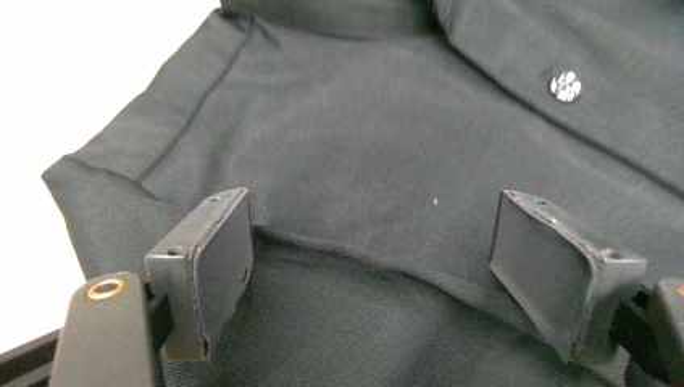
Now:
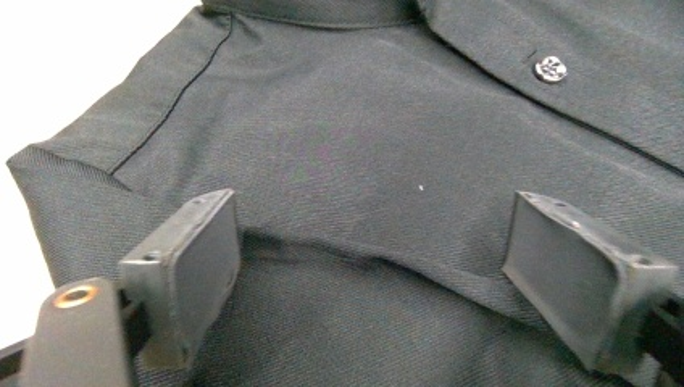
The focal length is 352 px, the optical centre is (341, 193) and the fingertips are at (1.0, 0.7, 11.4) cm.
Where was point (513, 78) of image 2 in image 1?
[528, 94]
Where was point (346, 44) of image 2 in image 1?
[364, 53]
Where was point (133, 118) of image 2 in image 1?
[157, 125]
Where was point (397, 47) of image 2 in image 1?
[415, 58]
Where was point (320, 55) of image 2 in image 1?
[339, 64]
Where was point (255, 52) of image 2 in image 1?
[275, 58]
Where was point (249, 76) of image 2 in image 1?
[269, 83]
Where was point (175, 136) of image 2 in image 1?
[196, 142]
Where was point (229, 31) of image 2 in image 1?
[249, 36]
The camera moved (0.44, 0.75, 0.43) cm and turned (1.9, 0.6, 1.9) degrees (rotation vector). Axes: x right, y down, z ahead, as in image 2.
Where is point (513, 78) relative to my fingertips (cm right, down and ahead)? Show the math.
Match in image 1: (528, 94)
Lens distortion: small
With the camera's turn undone = (528, 94) rotated by (-1.9, -0.6, -1.9) degrees = (519, 101)
Shift in y = 101 - 78 = 23 px
Pixels from centre = 101 - 193 = -92 px
Depth = (focal length · move down - pixels from centre · move ahead) / shift = (352 · 0.75 - (-92) · 0.43) / 23 = (264 - (-39.56)) / 23 = 303.56 / 23 = 13.2 cm
Right of the camera = (x - centre x) · depth / focal length = (513 - 341) · 13.2 / 352 = 6.5 cm
Down from the camera = (y - centre y) · depth / focal length = (78 - 193) · 13.2 / 352 = -4.3 cm
Offset = (right, down, depth) - fingertips = (6.5, -4.3, 13.2) - (1.0, 0.7, 11.4) = (5.5, -5.0, 1.8) cm
Between the fingers? no
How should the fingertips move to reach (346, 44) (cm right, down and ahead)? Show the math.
Match in image 1: (364, 53)
Lens distortion: small
With the camera's turn undone = (364, 53) rotated by (-1.9, -0.6, -1.9) degrees = (356, 66)
Shift in y = 66 - 44 = 22 px
Pixels from centre = 66 - 193 = -127 px
Depth = (focal length · move down - pixels from centre · move ahead) / shift = (352 · 0.75 - (-127) · 0.43) / 22 = (264 - (-54.61)) / 22 = 318.61 / 22 = 14.5 cm
Right of the camera = (x - centre x) · depth / focal length = (346 - 341) · 14.5 / 352 = 0.2 cm
Down from the camera = (y - centre y) · depth / focal length = (44 - 193) · 14.5 / 352 = -6.1 cm
Offset = (right, down, depth) - fingertips = (0.2, -6.1, 14.5) - (1.0, 0.7, 11.4) = (-0.8, -6.8, 3.1) cm
Between the fingers? no
